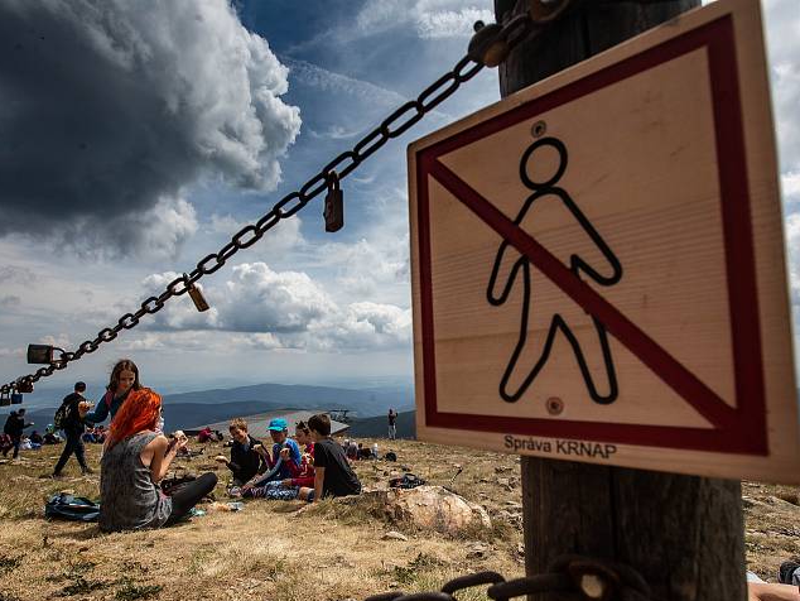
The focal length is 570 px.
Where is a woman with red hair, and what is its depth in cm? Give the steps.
Position in the image: (143, 470)
Edges: (136, 390), (148, 528)
Size in pixels = √((148 - 136)² + (528 - 390)²) = 139 px
Physical size ≈ 87.2 cm
Depth = focal length × physical size / size in pixels = 570 × 87.2 / 139 = 357.6 cm
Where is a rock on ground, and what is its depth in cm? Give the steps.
Position in the image: (432, 509)
Edges: (369, 495), (490, 520)
Size in pixels = √((490 - 369)² + (520 - 495)²) = 124 px
Physical size ≈ 82.6 cm
Depth = focal length × physical size / size in pixels = 570 × 82.6 / 124 = 379.7 cm
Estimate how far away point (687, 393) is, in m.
1.076
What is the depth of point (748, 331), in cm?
104.8
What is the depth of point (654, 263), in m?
1.093
